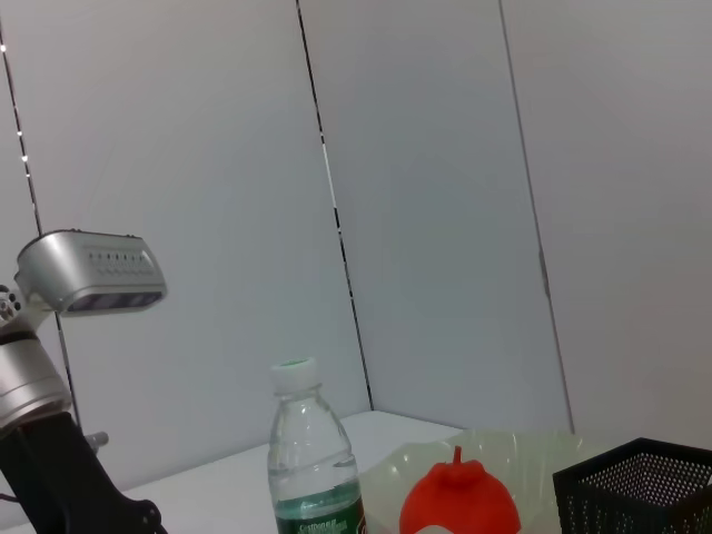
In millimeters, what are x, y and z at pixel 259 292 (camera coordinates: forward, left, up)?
(955, 147, -33)

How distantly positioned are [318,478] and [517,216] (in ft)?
1.243

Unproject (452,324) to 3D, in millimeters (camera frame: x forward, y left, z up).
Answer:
(827, -109, -68)

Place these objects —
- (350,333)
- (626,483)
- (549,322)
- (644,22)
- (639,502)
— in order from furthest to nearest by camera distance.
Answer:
(350,333) → (549,322) → (644,22) → (626,483) → (639,502)

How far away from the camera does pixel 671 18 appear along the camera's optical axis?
52.9 cm

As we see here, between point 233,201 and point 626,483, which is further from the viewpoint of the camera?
point 233,201

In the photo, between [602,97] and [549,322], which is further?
[549,322]

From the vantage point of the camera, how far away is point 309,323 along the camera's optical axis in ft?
3.247

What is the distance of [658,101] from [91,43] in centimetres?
68.0

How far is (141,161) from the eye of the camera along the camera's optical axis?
2.904 ft

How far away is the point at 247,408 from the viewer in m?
0.936

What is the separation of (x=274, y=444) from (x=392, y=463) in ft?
0.576

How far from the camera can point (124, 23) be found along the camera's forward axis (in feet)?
2.906

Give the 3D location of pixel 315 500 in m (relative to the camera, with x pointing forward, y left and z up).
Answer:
(0.432, 0.031, -0.148)

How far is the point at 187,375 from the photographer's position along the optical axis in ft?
2.952

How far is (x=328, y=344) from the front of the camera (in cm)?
100.2

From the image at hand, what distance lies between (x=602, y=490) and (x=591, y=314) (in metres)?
0.339

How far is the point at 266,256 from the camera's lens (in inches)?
37.88

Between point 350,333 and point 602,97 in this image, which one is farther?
point 350,333

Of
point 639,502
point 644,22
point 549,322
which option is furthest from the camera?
point 549,322

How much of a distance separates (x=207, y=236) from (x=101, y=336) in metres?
0.187

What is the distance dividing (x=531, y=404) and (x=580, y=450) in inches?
6.27

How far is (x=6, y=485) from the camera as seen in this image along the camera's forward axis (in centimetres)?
79.2
